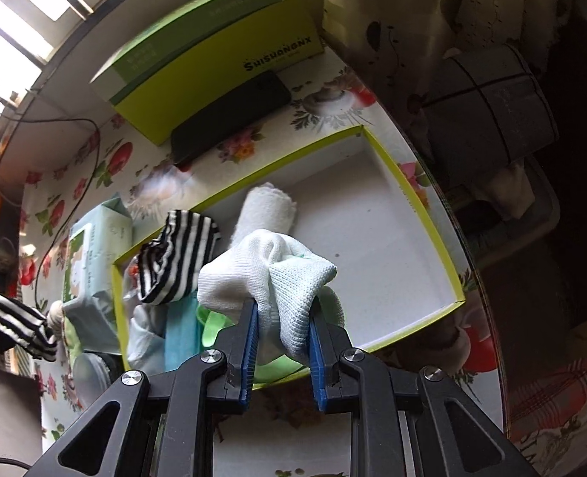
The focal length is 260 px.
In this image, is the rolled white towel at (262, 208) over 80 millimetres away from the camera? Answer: yes
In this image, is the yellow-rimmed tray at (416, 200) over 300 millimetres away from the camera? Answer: no
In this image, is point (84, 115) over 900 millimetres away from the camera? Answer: no
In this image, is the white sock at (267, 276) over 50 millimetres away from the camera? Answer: yes
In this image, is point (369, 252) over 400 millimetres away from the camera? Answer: no
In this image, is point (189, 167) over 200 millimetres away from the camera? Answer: yes
